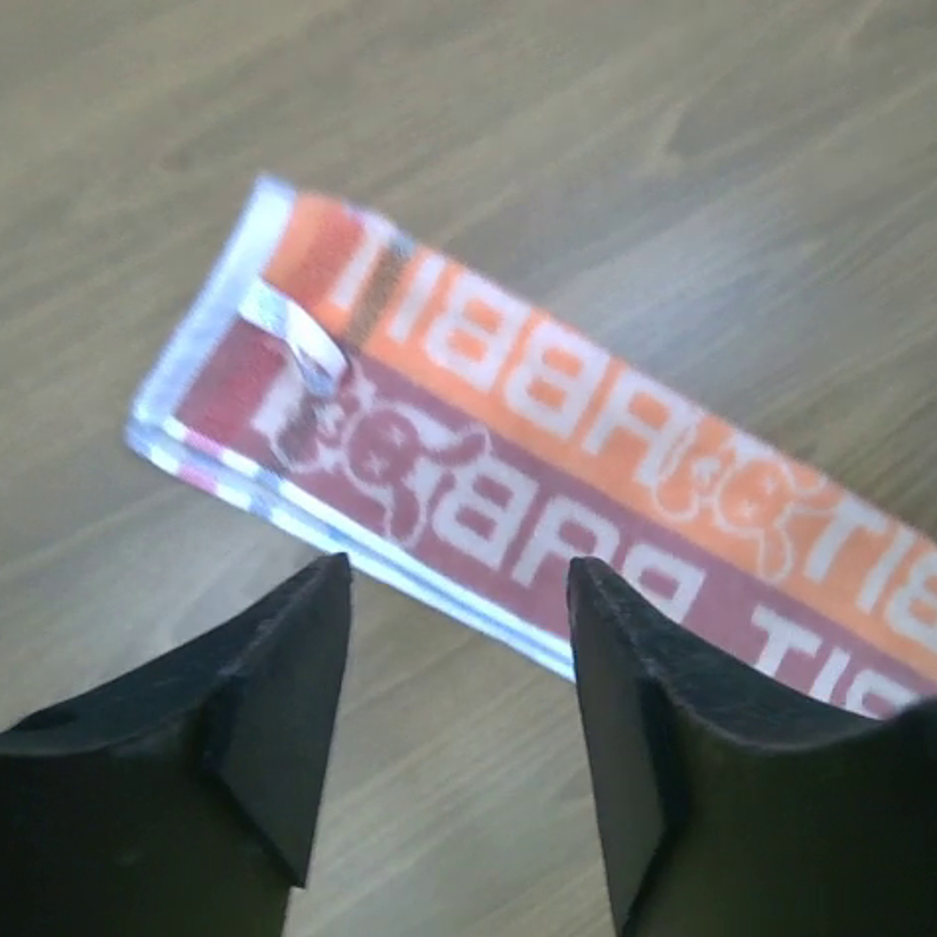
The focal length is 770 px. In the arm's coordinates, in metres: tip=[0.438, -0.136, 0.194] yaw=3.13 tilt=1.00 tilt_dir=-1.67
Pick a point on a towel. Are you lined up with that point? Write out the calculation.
Towel: pixel (350, 385)
Going straight down, the gripper lands at: (423, 565)
Gap right in the image ≈ -0.031 m
Gap up in the image ≈ 0.074 m
Image right, in the arm's axes = (cos(yaw), sin(yaw)) = (cos(3.13), sin(3.13)) = (-1.000, 0.012)
Image up, in the arm's axes = (-sin(yaw), cos(yaw)) = (-0.012, -1.000)
Move = gap right × image right + gap up × image up = -0.031 × (-1.000, 0.012) + 0.074 × (-0.012, -1.000) = (0.030, -0.074) m
Target = tip + move = (0.438, -0.136) + (0.030, -0.074) = (0.468, -0.210) m
Length of the move = √(0.030² + (-0.074)²) = 0.080 m
Lined up (within 0.02 m)? 0.080 ≥ 0.02, so no
